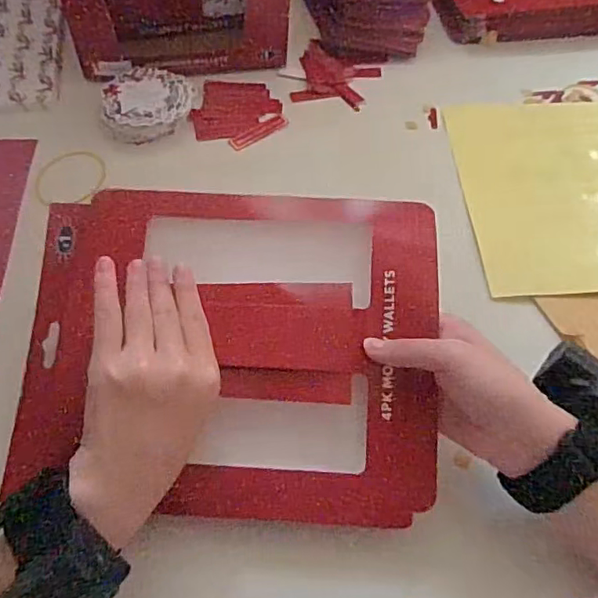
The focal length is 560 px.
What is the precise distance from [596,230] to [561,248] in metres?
0.039

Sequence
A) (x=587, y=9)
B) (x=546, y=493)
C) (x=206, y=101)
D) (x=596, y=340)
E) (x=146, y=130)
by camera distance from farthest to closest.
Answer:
1. (x=587, y=9)
2. (x=206, y=101)
3. (x=146, y=130)
4. (x=596, y=340)
5. (x=546, y=493)

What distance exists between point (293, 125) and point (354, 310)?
0.244 meters

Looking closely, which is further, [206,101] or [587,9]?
[587,9]

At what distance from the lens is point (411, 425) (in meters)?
0.335

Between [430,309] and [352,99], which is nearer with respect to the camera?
[430,309]

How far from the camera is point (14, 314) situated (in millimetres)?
412

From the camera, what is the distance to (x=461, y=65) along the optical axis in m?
0.586

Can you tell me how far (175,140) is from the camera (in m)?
0.508

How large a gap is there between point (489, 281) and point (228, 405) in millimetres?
235

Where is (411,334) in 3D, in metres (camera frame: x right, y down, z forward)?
(0.068, 0.021, 0.340)

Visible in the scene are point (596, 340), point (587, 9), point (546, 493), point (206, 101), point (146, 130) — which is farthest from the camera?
point (587, 9)

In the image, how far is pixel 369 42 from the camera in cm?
56.3

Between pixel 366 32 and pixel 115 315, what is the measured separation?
1.343ft

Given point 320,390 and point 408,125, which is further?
point 408,125

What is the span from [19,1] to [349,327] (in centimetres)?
52.6

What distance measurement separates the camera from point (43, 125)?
0.502m

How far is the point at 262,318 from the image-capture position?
34.7 centimetres

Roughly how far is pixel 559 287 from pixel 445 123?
19.5cm

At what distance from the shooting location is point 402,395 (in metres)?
0.336

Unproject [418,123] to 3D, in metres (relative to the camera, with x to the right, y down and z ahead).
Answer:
(0.114, -0.168, 0.536)

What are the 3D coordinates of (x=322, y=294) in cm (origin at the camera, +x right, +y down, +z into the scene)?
(1.5, -0.3, 35.5)

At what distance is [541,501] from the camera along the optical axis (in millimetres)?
318
